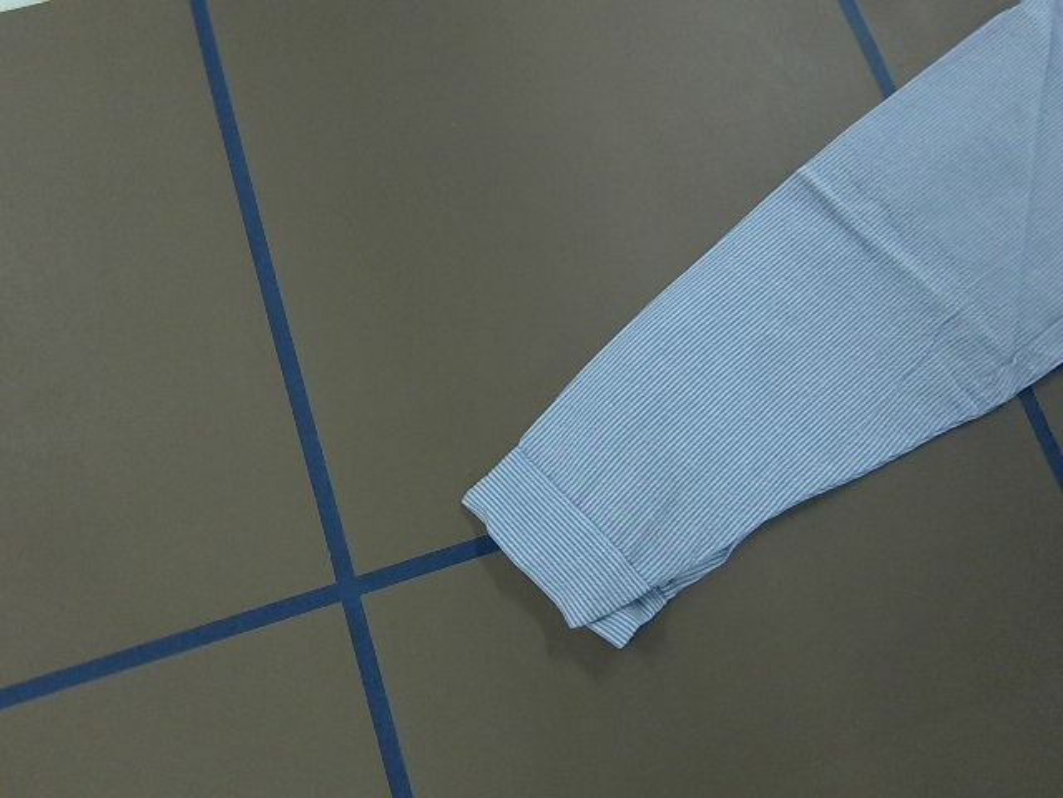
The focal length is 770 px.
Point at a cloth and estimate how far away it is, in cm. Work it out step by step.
Location: (881, 306)
Edge pixels: (741, 223), (912, 448)
Size in the image = sqrt((912 - 741)^2 + (448 - 223)^2) = 283 px
Real size ≈ 16.2 cm
Distance from the camera = focal length * real size / size in the image = 770 * 16.2 / 283 = 44.1 cm
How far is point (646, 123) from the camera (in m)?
0.473
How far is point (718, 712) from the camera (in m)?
0.402
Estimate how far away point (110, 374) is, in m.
0.428
